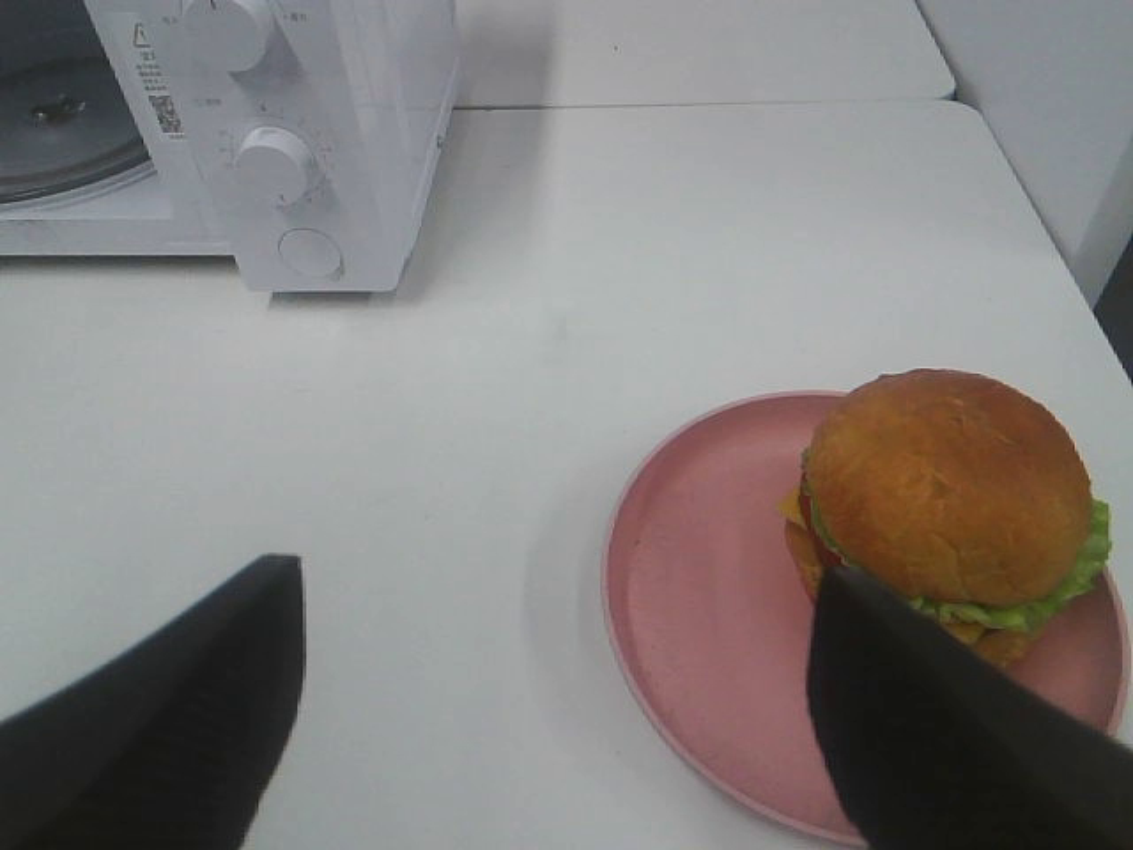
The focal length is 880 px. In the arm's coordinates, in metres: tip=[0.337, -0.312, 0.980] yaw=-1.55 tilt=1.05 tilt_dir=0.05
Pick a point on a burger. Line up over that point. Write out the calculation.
Burger: at (948, 487)
Spot straight below the gripper: below the image
Gap right in the image ≈ 0.127 m
Gap up in the image ≈ 0.115 m
Image right, in the arm's axes = (cos(yaw), sin(yaw)) = (cos(-1.55), sin(-1.55)) = (0.021, -1.000)
Image up, in the arm's axes = (-sin(yaw), cos(yaw)) = (1.000, 0.021)
Move = gap right · image right + gap up · image up = 0.127 · (0.021, -1.000) + 0.115 · (1.000, 0.021) = (0.118, -0.125) m
Target = tip + move = (0.337, -0.312) + (0.118, -0.125) = (0.455, -0.437) m
Length of the move = √(0.118² + (-0.125)²) = 0.172 m
Lined up before moving (within 0.02 m)? 0.172 ≥ 0.02, so no
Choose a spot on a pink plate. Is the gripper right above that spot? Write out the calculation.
Pink plate: at (691, 587)
Spot straight below the gripper: below the image
Gap right in the image ≈ 0.050 m
Gap up in the image ≈ 0.129 m
Image right, in the arm's axes = (cos(yaw), sin(yaw)) = (cos(-1.55), sin(-1.55)) = (0.021, -1.000)
Image up, in the arm's axes = (-sin(yaw), cos(yaw)) = (1.000, 0.021)
Move = gap right · image right + gap up · image up = 0.050 · (0.021, -1.000) + 0.129 · (1.000, 0.021) = (0.130, -0.047) m
Target = tip + move = (0.337, -0.312) + (0.130, -0.047) = (0.467, -0.359) m
Length of the move = √(0.130² + (-0.047)²) = 0.138 m
Lined up (within 0.02 m)? 0.138 ≥ 0.02, so no
